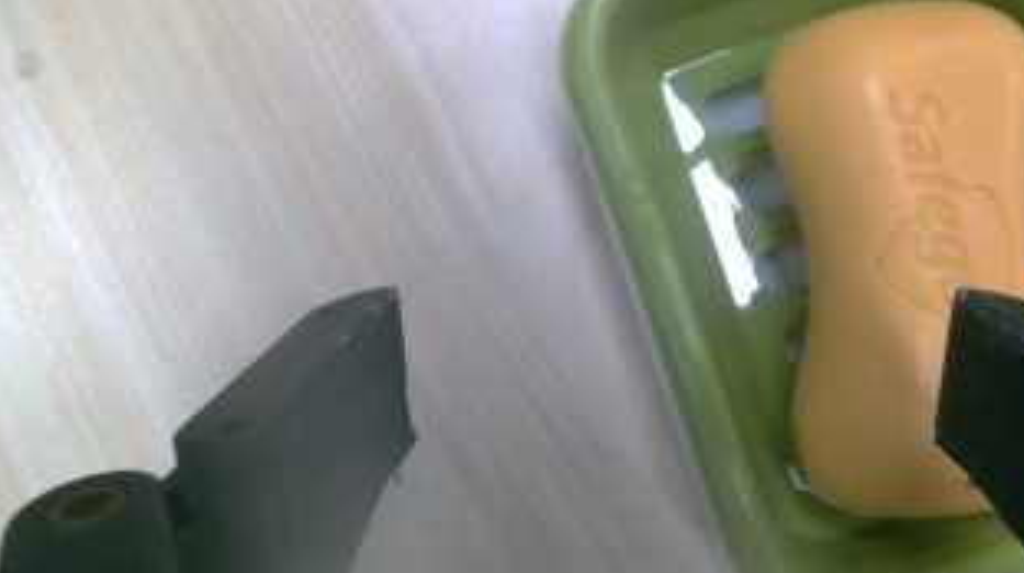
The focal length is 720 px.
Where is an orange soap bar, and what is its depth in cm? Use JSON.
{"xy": [907, 235], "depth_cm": 12.0}
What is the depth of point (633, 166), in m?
0.125
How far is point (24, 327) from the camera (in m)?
0.160
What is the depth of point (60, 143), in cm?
16.0
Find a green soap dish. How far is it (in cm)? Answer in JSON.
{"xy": [640, 202], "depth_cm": 12.5}
